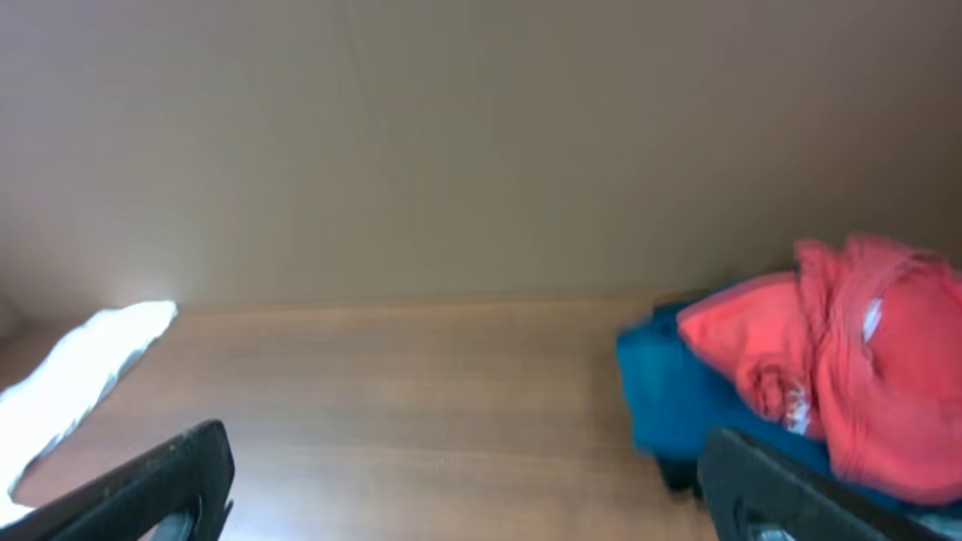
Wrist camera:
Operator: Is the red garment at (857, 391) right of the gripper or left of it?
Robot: right
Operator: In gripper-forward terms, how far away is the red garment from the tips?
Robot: ~20.6 centimetres
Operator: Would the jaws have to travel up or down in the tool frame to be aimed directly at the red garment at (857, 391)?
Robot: down
